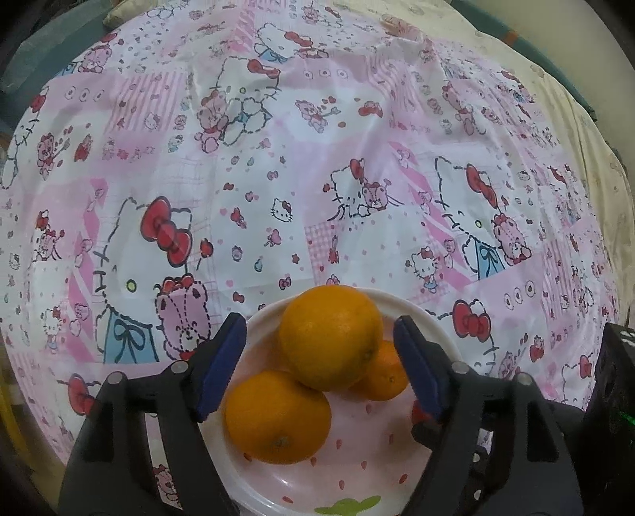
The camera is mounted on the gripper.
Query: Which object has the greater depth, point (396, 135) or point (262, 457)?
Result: point (396, 135)
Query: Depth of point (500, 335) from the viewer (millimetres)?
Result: 178 mm
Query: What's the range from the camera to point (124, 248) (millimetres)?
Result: 147 mm
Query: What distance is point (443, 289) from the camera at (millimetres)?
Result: 189 mm
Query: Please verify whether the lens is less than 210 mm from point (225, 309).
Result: yes
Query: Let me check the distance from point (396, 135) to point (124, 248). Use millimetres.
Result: 286 mm
